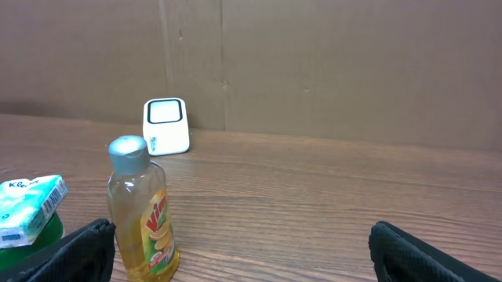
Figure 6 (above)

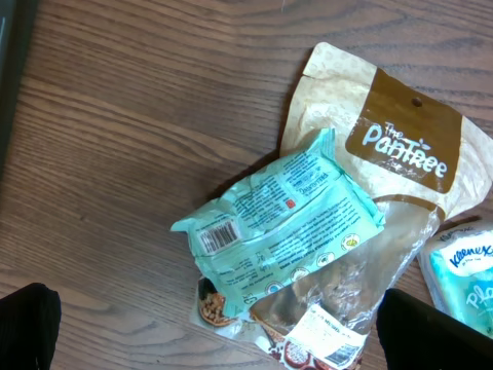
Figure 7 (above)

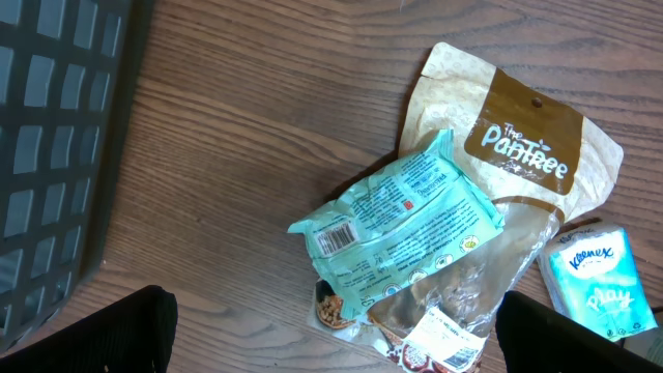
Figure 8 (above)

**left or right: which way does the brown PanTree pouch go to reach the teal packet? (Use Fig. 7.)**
Left

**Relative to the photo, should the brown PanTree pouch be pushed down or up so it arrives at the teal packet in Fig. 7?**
Down

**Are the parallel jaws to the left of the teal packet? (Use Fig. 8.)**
Yes

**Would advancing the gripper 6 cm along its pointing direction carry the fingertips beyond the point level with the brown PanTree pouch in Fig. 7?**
No

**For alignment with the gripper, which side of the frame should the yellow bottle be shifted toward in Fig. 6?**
Right

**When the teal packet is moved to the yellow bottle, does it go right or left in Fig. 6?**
Right

